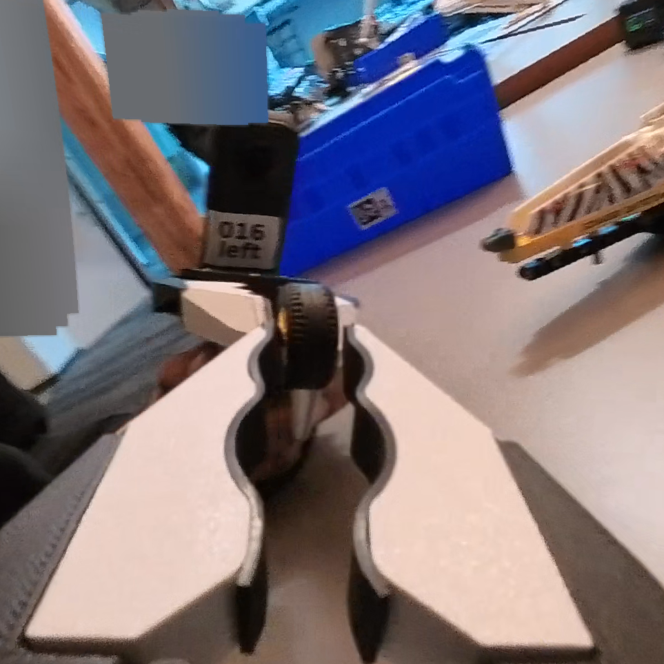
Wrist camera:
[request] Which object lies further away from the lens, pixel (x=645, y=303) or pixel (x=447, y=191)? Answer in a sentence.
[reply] Of pixel (x=645, y=303) and pixel (x=447, y=191), the one with the larger depth is pixel (x=447, y=191).
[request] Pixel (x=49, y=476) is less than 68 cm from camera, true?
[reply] yes
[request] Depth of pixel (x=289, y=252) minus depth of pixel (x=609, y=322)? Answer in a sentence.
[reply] The offset in depth of pixel (x=289, y=252) relative to pixel (x=609, y=322) is 32.0 cm.
